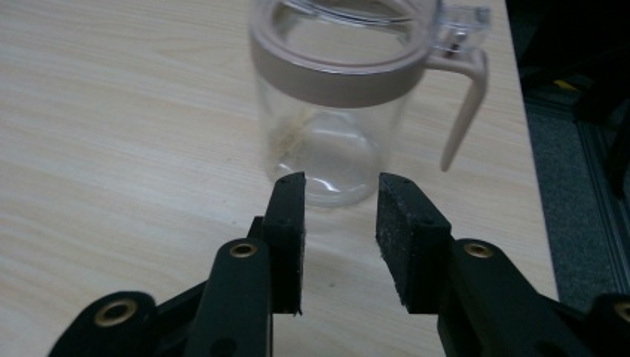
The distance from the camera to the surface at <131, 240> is 6.8 in.
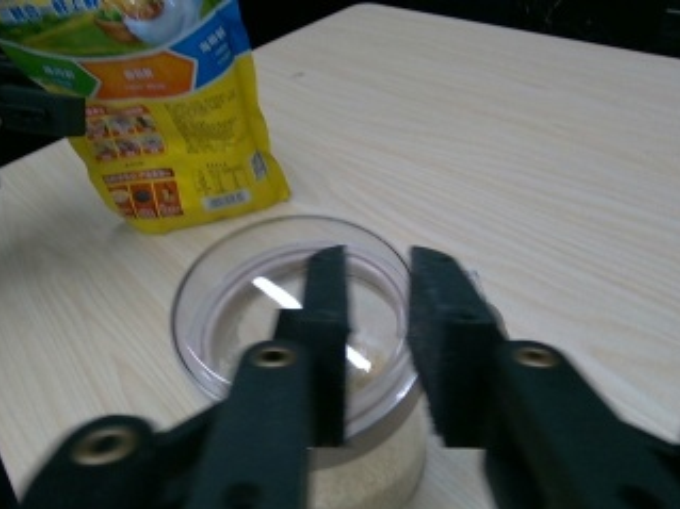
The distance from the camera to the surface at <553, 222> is 11.9 in.
